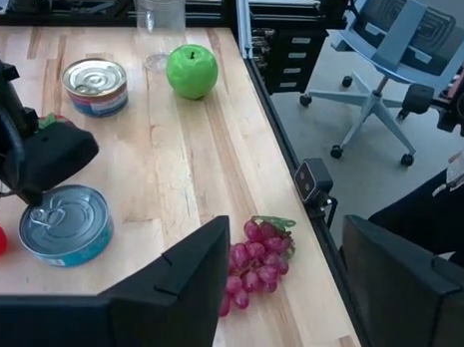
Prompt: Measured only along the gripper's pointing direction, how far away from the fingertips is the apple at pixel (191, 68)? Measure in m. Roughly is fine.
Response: 0.41 m along the approach axis.

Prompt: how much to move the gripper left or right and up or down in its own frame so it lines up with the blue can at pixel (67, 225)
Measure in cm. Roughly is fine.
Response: Aligning the claw with the blue can at pixel (67, 225) in gripper coordinates takes 21 cm to the left and 11 cm down.

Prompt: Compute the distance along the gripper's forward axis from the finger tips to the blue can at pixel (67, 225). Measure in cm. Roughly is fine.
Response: Approximately 20 cm.

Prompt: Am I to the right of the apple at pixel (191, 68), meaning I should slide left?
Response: Yes.

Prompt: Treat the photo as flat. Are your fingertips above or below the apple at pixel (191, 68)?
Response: The fingertips appear below the apple at pixel (191, 68) in the photo.

